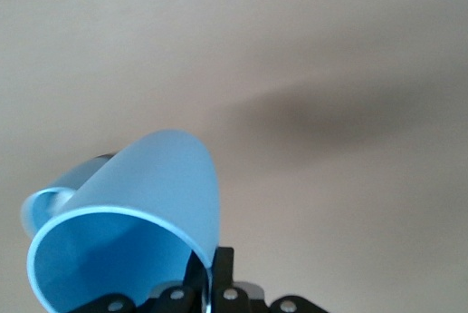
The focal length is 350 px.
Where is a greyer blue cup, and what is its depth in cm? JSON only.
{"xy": [118, 225], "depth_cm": 19.8}
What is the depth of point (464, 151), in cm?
40.3
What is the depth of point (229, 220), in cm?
45.6
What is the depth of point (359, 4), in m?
0.351
